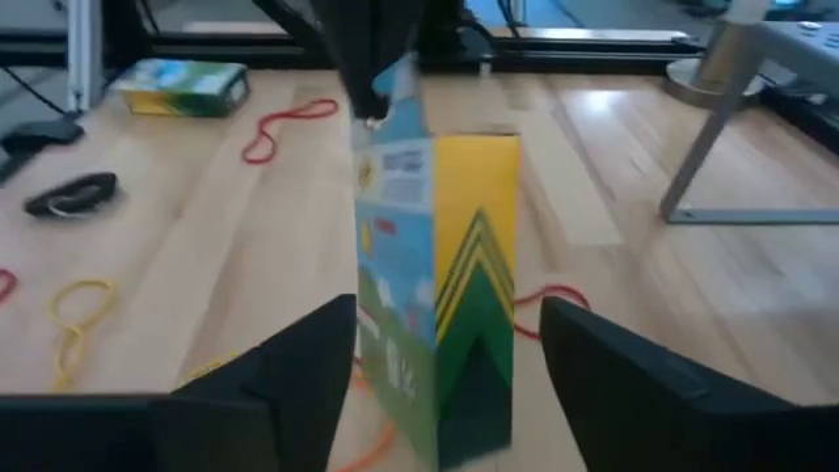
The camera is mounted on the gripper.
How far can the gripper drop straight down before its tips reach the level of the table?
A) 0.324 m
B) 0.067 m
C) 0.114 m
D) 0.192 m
C) 0.114 m
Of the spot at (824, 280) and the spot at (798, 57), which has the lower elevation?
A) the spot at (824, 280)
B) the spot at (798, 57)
A) the spot at (824, 280)
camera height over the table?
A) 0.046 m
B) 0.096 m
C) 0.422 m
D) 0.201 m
D) 0.201 m
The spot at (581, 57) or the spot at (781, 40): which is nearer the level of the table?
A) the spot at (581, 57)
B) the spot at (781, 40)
A) the spot at (581, 57)
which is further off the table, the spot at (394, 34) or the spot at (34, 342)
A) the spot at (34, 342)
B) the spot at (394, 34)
B) the spot at (394, 34)
